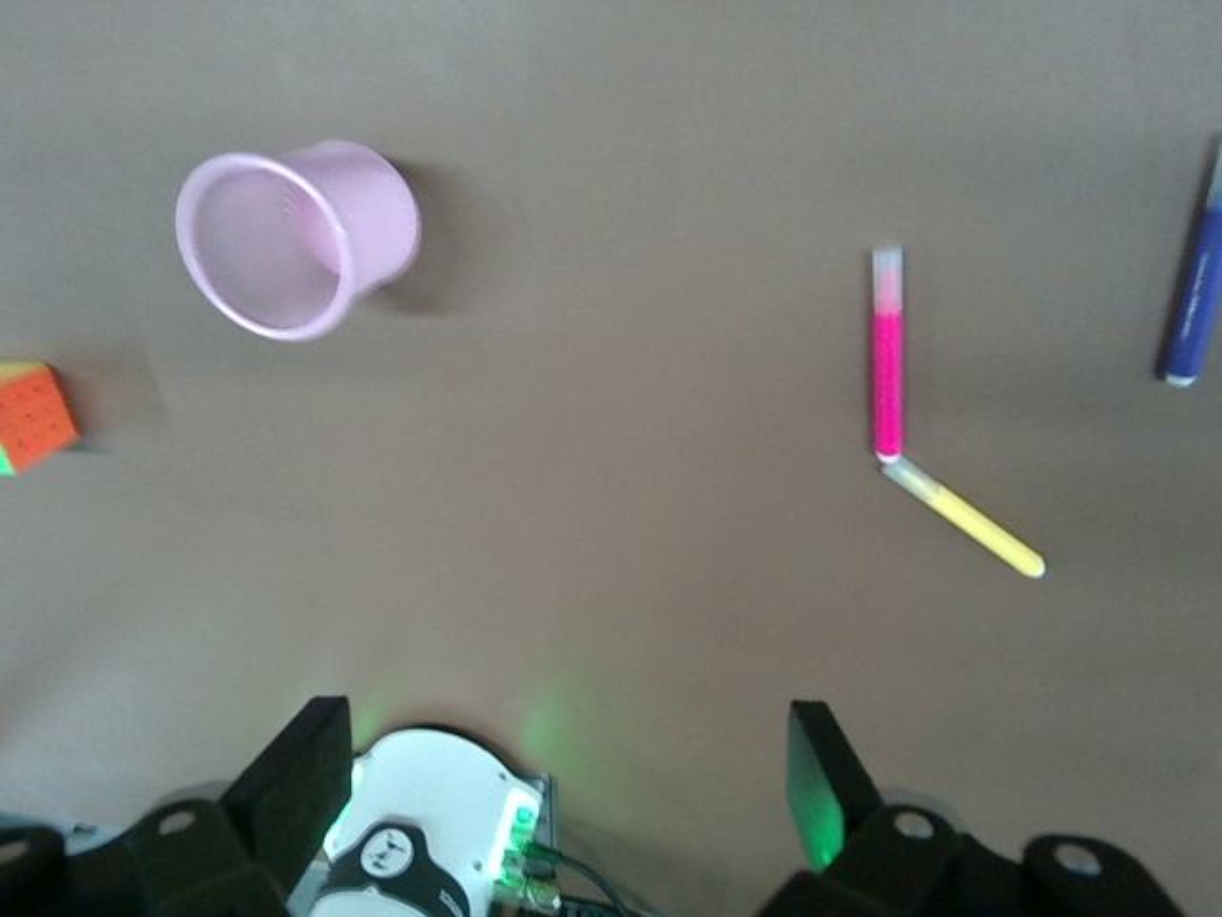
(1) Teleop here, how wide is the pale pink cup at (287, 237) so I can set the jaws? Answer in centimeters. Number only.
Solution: 9
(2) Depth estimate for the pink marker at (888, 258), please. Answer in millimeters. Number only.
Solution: 408
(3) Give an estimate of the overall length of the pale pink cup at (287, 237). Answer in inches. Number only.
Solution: 5
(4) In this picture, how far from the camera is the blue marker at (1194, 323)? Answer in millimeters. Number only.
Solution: 393
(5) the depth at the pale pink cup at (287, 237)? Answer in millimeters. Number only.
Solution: 444
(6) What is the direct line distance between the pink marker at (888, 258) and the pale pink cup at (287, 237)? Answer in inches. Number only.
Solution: 14
